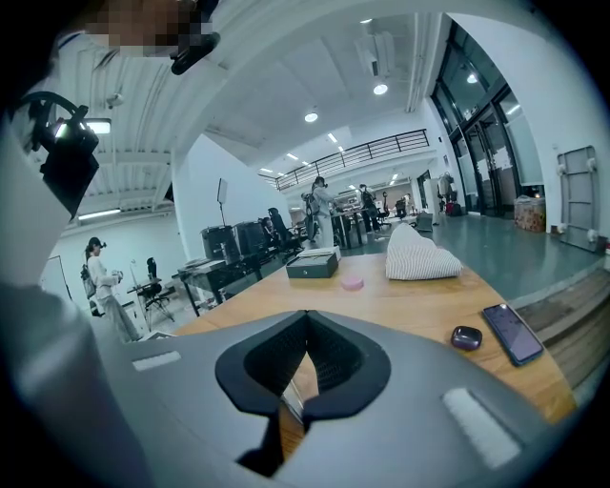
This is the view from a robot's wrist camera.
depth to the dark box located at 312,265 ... 0.7 meters.
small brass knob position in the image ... Not found.
